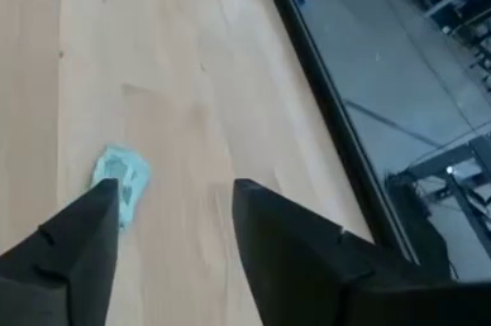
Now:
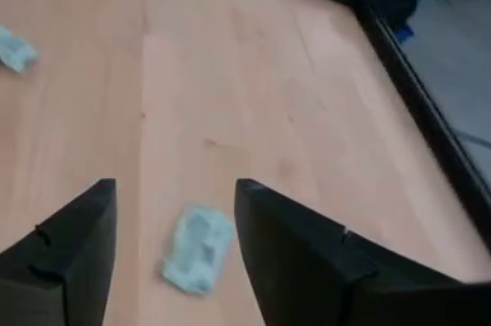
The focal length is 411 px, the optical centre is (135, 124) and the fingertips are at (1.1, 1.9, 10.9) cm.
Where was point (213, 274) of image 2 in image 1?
[129, 213]
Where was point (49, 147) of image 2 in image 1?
out of view
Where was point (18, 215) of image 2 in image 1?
out of view
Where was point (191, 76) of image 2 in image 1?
[111, 19]
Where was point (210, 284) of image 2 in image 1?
[128, 222]
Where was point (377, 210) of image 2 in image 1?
[274, 156]
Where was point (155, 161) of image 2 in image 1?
[74, 101]
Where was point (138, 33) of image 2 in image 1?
out of view
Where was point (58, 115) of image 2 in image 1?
out of view
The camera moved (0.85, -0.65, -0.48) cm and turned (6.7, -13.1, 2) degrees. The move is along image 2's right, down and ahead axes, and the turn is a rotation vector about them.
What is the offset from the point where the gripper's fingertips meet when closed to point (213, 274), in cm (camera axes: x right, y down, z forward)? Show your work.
In image 1: (129, 213)
Lens distortion: small
Without the rotation = (129, 213) rotated by (-6.7, 13.1, -2) degrees = (230, 266)
Parallax in x = 230 − 213 = 17 px
Pixels from centre = 230 − 135 = 95 px
Depth = (focal length × move right − pixels from centre × move ahead) / parallax = (411 × 0.85 − 95 × (-0.48)) / 17 = (349.35 − (-45.6)) / 17 = 394.95 / 17 = 23.2 cm
Right of the camera = (x − centre x) × depth / focal length = (213 − 135) × 23.2 / 411 = 4.4 cm
Down from the camera = (y − centre y) × depth / focal length = (274 − 124) × 23.2 / 411 = 8.5 cm
Offset = (right, down, depth) − fingertips = (4.4, 8.5, 23.2) − (1.1, 1.9, 10.9) = (3.3, 6.6, 12.3) cm
Is that point where the fingertips would close? no
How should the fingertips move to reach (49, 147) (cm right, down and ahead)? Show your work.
In image 1: out of view, so can't triangulate
Depth ≈ 23.6 cm
Right of the camera = (x − centre x) × depth / focal length = (49 − 135) × 23.6 / 411 = -4.9 cm
Down from the camera = (y − centre y) × depth / focal length = (147 − 124) × 23.6 / 411 = 1.3 cm
Offset = (right, down, depth) − fingertips = (-4.9, 1.3, 23.6) − (1.1, 1.9, 10.9) = (-6.0, -0.6, 12.7) cm
Is that point where the fingertips would close? no
